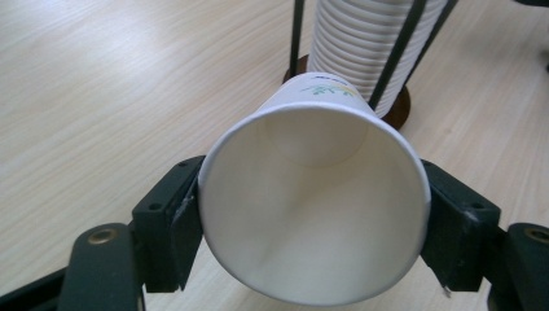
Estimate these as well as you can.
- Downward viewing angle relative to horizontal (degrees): 58 degrees
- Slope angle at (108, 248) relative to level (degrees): 36 degrees
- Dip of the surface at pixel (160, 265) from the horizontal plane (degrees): 49 degrees
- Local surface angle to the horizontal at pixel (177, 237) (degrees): 82 degrees
